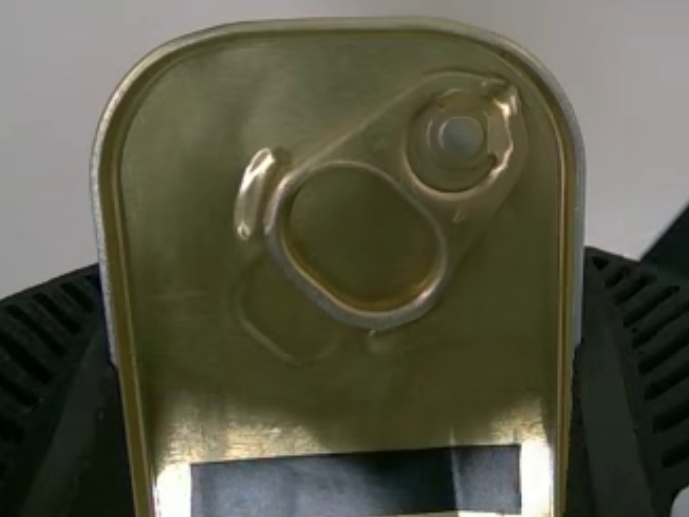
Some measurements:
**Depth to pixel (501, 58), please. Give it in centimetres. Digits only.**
9.2

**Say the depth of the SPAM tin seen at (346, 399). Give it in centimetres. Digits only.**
9.9

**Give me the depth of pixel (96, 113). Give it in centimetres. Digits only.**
25.6

